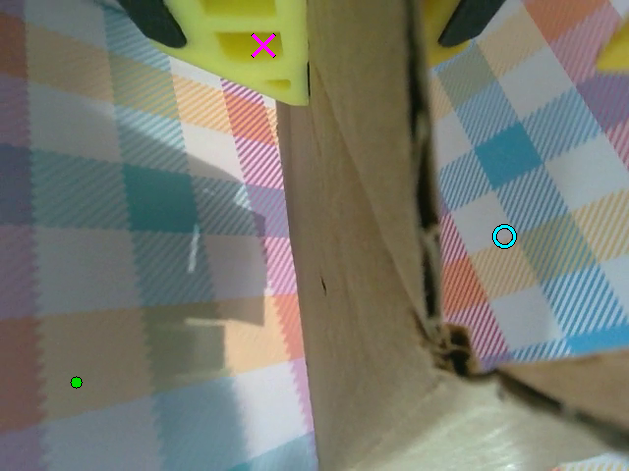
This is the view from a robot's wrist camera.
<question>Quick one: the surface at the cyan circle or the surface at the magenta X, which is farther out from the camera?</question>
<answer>surface at the cyan circle</answer>
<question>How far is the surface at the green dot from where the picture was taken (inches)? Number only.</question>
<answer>12.9</answer>
